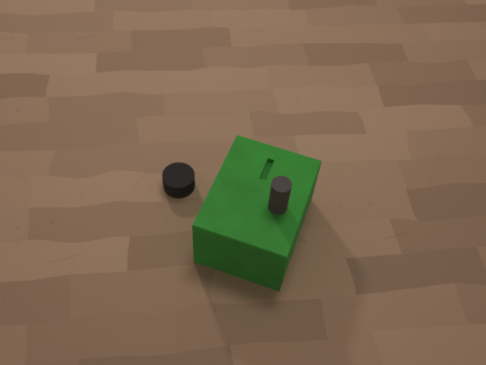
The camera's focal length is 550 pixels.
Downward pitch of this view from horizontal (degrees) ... 53
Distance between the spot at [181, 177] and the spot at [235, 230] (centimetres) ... 9
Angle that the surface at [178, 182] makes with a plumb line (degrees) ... 90
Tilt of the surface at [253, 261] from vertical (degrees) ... 0
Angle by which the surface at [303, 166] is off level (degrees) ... 0
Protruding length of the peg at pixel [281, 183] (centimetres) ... 3
